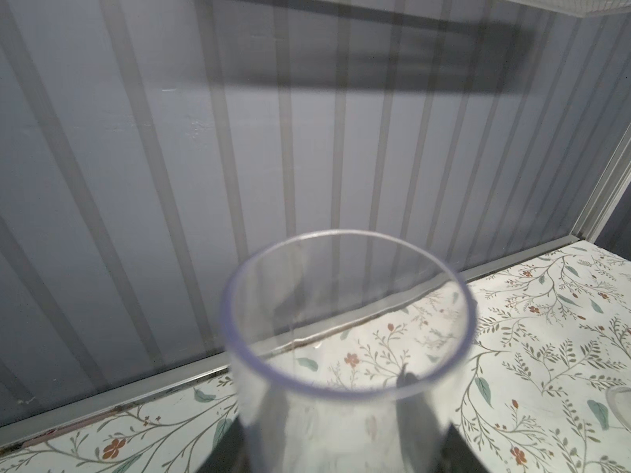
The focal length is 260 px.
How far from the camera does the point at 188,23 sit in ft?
0.662

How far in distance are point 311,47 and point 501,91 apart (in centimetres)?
26.5

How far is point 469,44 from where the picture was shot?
280 mm

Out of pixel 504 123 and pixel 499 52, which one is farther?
pixel 504 123

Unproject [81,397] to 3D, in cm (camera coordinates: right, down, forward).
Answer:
(-25.9, 16.8, 32.1)

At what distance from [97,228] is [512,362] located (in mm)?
465

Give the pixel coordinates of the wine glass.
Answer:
(349,409)

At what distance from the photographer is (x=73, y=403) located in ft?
1.006

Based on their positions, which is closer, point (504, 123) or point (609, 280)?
point (504, 123)

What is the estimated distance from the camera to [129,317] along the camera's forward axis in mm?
296

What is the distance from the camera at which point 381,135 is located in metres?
0.296

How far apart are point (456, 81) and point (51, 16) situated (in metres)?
0.350

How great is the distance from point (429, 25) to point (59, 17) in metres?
0.294

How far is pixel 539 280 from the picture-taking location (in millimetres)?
430

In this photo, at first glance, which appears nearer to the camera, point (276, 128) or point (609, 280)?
point (276, 128)

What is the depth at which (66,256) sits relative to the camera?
248mm

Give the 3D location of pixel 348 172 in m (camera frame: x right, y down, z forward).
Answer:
(0.039, -0.069, 0.305)

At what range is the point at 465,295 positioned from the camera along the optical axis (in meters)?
0.063
